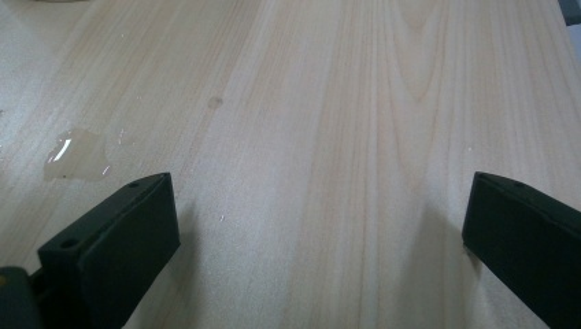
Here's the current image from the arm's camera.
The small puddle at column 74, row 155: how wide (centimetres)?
2.0 centimetres
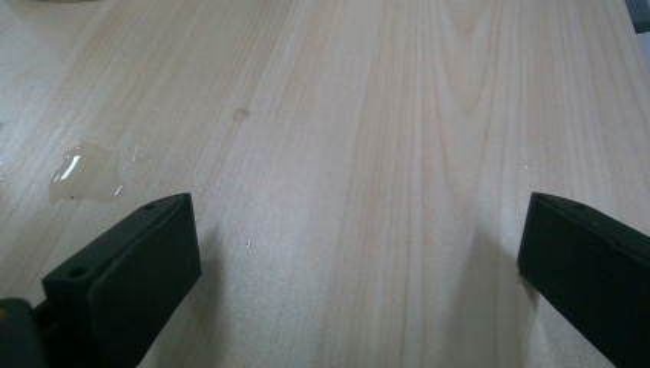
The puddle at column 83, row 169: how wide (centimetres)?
2.0 centimetres
